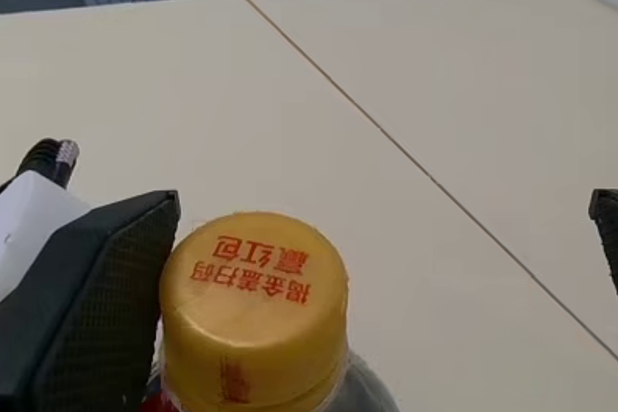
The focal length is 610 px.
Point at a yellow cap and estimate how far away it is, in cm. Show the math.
Pixel: (256, 283)
Endpoints: (164, 323), (345, 323)
Size in the image = 345 - 164 = 181 px
Real size ≈ 2.5 cm
Depth = focal length × real size / size in the image = 610 × 2.5 / 181 = 8.4 cm
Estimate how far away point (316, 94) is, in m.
0.479
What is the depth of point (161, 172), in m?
0.377
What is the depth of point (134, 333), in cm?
7.7
